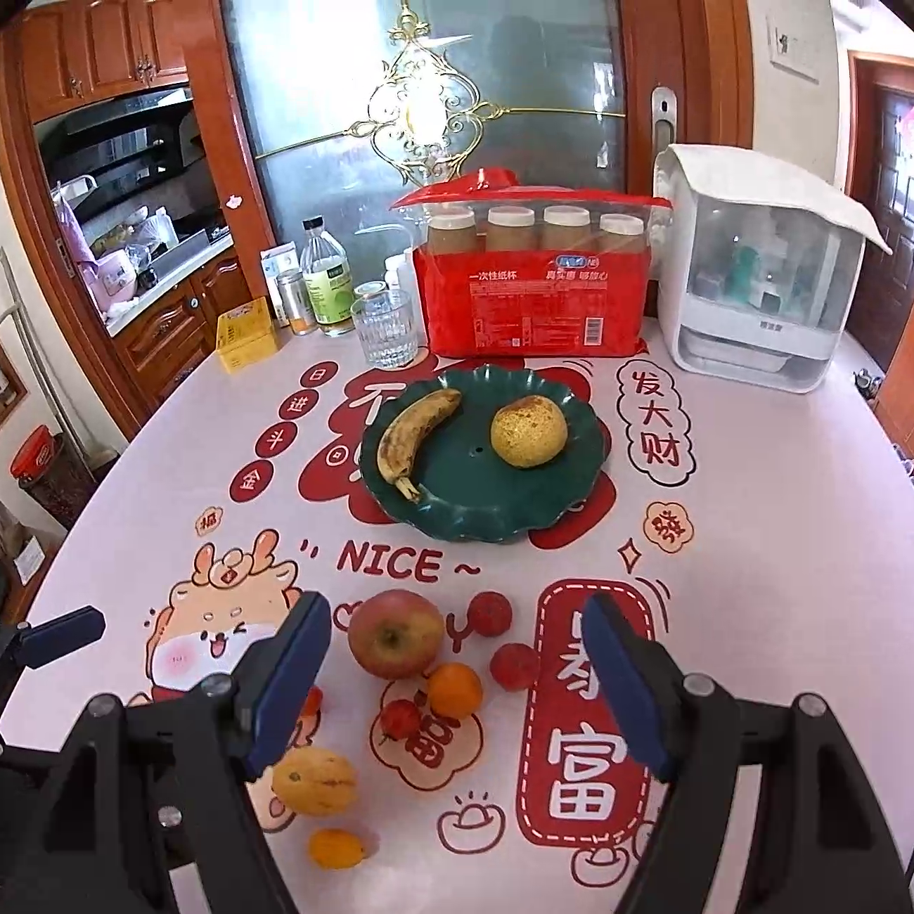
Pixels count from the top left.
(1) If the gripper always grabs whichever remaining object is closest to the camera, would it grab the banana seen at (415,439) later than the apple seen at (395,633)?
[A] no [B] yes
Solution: B
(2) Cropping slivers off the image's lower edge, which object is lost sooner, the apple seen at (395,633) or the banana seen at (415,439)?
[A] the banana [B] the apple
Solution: B
